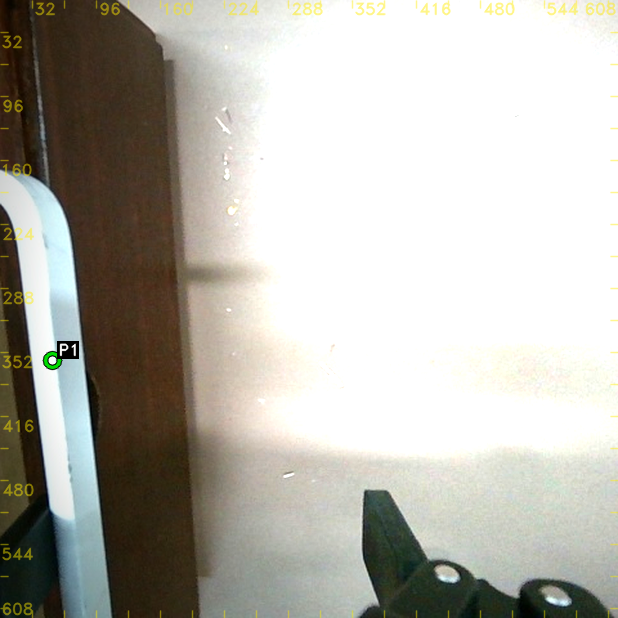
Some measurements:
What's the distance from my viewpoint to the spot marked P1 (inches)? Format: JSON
{"estimate_in": 4.9}
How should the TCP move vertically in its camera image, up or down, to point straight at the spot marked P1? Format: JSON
{"estimate": "up"}
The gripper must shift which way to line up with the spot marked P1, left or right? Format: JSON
{"estimate": "left"}
